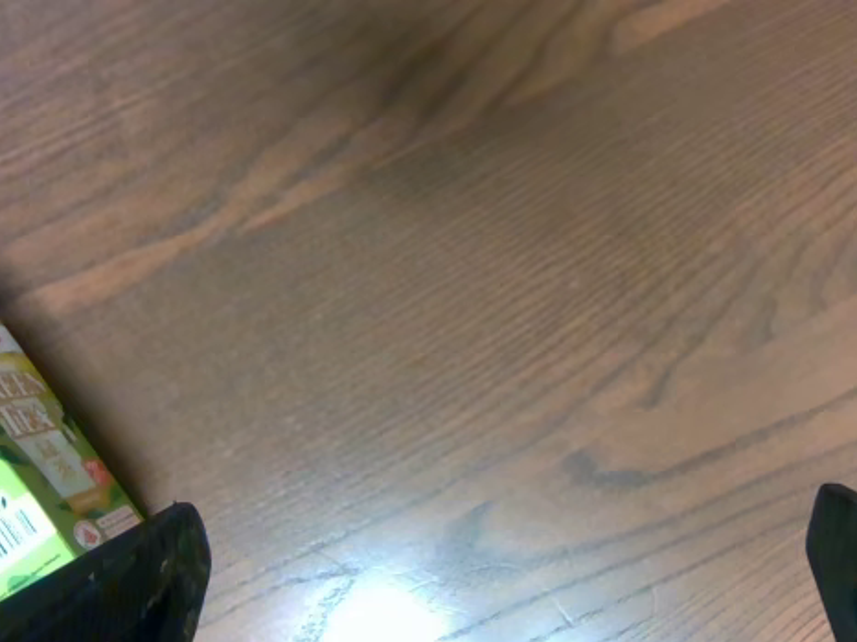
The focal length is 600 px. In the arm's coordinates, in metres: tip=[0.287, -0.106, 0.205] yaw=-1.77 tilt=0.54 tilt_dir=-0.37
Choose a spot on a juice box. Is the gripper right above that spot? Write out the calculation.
Juice box: pixel (19, 499)
Spot straight below the gripper: (455, 438)
Offset right in the picture ~ -0.175 m
Offset up in the picture ~ -0.020 m
Picture right, in the arm's axes = (cos(yaw), sin(yaw)) = (cos(-1.77), sin(-1.77)) = (-0.198, -0.980)
Picture up, in the arm's axes = (-sin(yaw), cos(yaw)) = (0.980, -0.198)
Move = offset right * picture right + offset up * picture up = -0.175 * (-0.198, -0.980) + (-0.020) * (0.980, -0.198) = (0.015, 0.175) m
Target = tip + move = (0.287, -0.106) + (0.015, 0.175) = (0.302, 0.069) m
Length of the move = sqrt(0.015**2 + 0.175**2) = 0.176 m
Lined up (within 0.02 m)? 0.176 >= 0.02, so no
